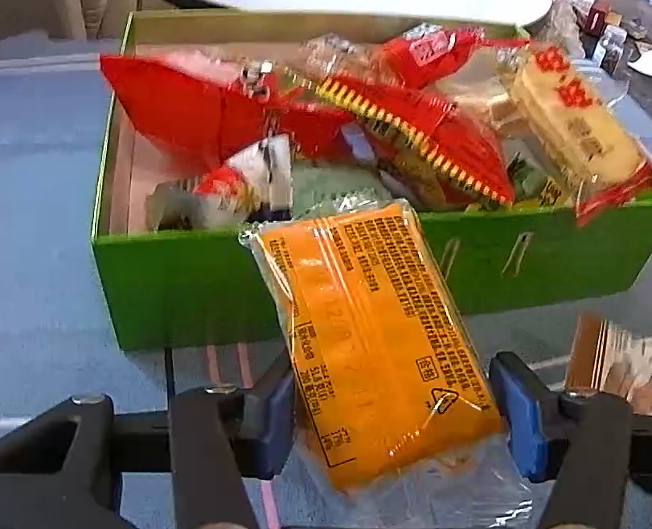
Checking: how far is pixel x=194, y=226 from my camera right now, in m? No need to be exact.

approx. 0.22m

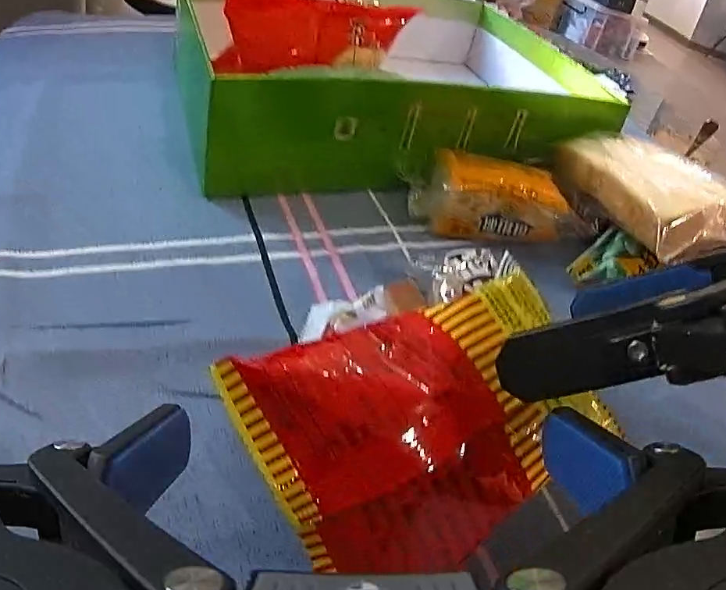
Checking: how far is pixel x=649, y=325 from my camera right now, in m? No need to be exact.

approx. 0.12m

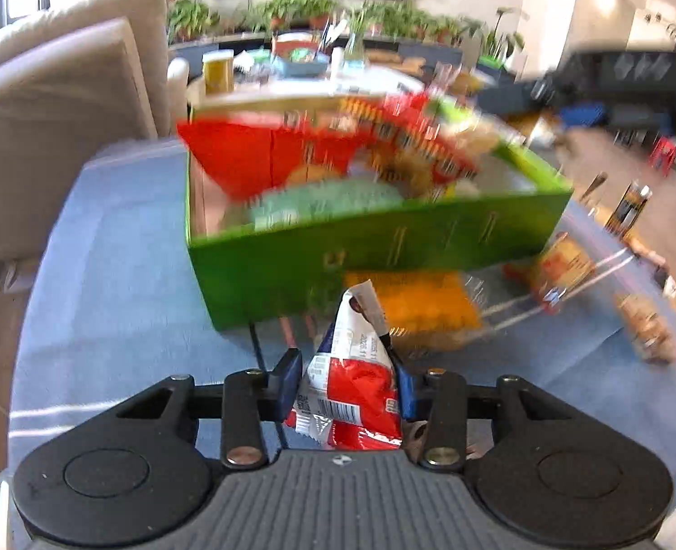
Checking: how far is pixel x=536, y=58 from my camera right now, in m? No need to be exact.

approx. 2.98m

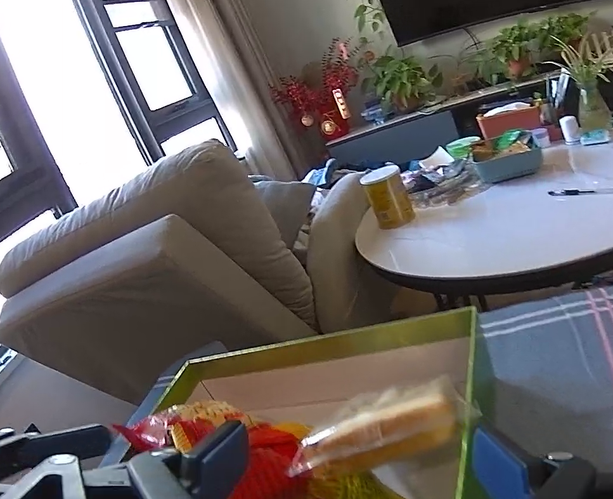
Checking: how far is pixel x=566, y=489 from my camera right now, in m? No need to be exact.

approx. 0.07m

